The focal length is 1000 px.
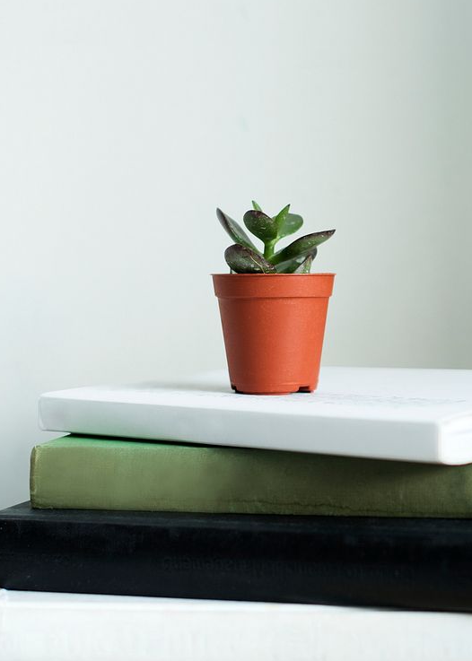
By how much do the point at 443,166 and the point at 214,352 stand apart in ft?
1.02

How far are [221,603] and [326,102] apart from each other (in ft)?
2.09

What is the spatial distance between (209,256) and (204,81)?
7.3 inches

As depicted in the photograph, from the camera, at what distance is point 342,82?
1071 millimetres

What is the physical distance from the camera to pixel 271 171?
108 centimetres

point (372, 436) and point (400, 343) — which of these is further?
point (400, 343)

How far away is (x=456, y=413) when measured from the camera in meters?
0.55

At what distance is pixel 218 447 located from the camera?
0.63 metres

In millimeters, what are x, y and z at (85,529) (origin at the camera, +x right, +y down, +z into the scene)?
(-92, 122, 617)

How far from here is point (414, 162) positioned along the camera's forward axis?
3.48 feet

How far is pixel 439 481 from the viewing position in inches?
22.8

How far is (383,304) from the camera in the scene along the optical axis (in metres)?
1.07

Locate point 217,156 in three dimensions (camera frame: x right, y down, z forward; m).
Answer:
(-0.02, -0.18, 1.07)

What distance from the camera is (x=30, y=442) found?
1.02 metres

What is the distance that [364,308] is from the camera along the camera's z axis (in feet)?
3.52

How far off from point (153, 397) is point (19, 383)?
0.38m

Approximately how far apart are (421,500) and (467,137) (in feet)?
1.86

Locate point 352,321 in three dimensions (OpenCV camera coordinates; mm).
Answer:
(125, -10, 1077)

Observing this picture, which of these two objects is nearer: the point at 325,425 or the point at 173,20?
the point at 325,425

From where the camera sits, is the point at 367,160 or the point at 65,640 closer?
the point at 65,640

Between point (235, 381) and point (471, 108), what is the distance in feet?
1.62
